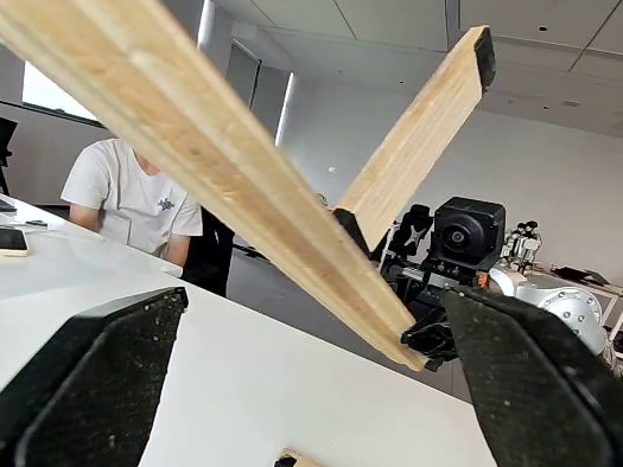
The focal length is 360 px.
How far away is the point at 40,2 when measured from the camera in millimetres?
68

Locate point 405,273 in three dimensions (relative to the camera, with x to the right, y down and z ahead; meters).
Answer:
(0.073, 0.031, 0.279)

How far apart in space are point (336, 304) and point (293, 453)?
1.000ft

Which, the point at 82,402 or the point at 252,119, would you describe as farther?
the point at 252,119

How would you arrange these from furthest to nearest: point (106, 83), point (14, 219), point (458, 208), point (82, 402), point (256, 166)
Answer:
point (14, 219) → point (458, 208) → point (256, 166) → point (106, 83) → point (82, 402)

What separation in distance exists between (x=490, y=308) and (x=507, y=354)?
0.034 feet

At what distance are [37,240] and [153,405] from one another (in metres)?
0.939

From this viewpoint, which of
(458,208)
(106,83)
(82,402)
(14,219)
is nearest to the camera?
(82,402)

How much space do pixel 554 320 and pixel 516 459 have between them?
2.6cm

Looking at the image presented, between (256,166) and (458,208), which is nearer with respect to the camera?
(256,166)

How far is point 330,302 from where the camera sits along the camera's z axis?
16.5cm

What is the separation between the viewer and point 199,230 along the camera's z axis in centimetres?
121.7

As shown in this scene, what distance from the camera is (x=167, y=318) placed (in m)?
0.085

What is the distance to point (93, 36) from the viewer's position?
0.235 feet

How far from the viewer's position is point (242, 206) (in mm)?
113

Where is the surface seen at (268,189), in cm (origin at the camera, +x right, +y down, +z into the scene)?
(-1.3, -1.4, 11.2)

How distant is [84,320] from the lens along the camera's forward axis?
0.065m

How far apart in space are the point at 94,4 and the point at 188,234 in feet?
3.875

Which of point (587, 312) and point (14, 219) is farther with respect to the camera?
point (14, 219)

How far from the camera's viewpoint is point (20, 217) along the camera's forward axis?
2.966ft

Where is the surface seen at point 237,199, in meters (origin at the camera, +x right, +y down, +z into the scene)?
(-0.022, -0.010, 0.110)

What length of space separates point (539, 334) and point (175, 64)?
0.294 ft

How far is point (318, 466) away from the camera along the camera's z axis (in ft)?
1.209
